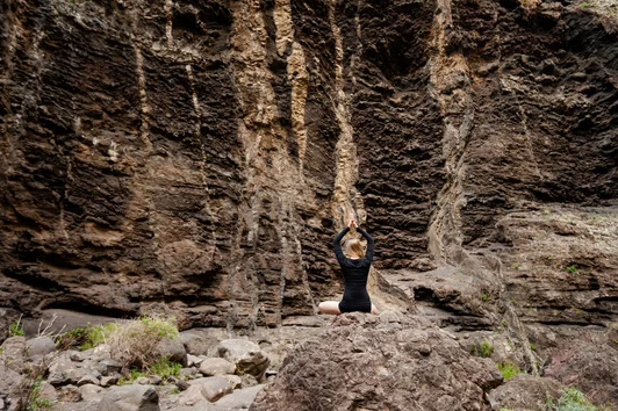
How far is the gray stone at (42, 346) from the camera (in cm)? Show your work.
Edges: (25, 348), (56, 344)
Physical size ≈ 39.3 cm
Apparent size = sqrt((56 - 25)^2 + (348 - 344)^2) = 31 px
Focal length ≈ 400 px
Distance = focal length * physical size / apparent size = 400 * 39.3 / 31 = 507.1 cm
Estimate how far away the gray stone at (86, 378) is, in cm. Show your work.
Edges: (76, 382), (99, 381)
Physical size ≈ 23.8 cm
Apparent size = sqrt((99 - 76)^2 + (382 - 381)^2) = 23 px
Distance = focal length * physical size / apparent size = 400 * 23.8 / 23 = 413.9 cm
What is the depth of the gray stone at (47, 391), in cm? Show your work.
Edges: (41, 382), (57, 401)
Physical size ≈ 22.8 cm
Apparent size = sqrt((57 - 41)^2 + (401 - 382)^2) = 25 px
Distance = focal length * physical size / apparent size = 400 * 22.8 / 25 = 364.8 cm
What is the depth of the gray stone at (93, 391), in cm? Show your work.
Edges: (79, 390), (105, 390)
Physical size ≈ 25.4 cm
Apparent size = 105 - 79 = 26 px
Distance = focal length * physical size / apparent size = 400 * 25.4 / 26 = 390.8 cm
